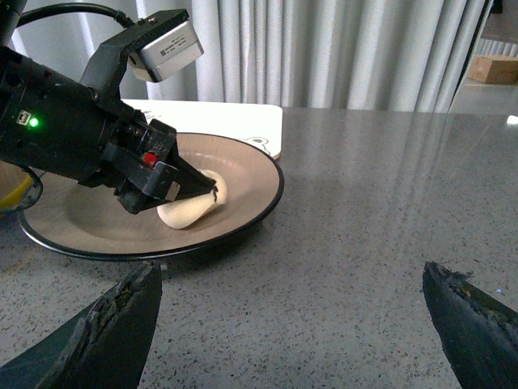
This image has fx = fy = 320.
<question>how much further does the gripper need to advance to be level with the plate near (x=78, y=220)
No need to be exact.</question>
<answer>Around 14 centimeters.</answer>
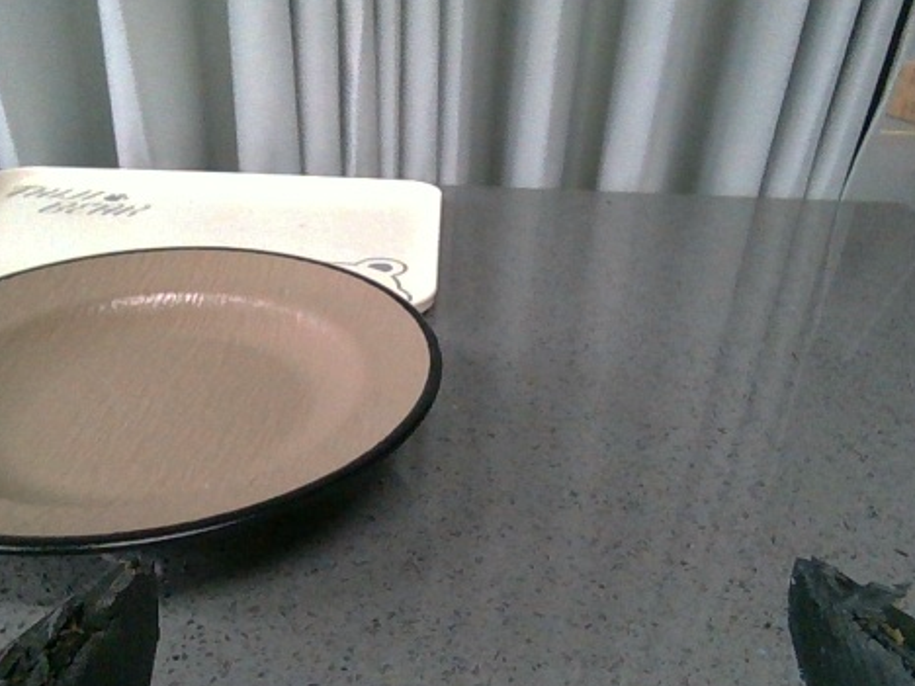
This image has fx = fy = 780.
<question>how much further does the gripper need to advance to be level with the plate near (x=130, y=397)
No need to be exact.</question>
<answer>Around 21 centimeters.</answer>
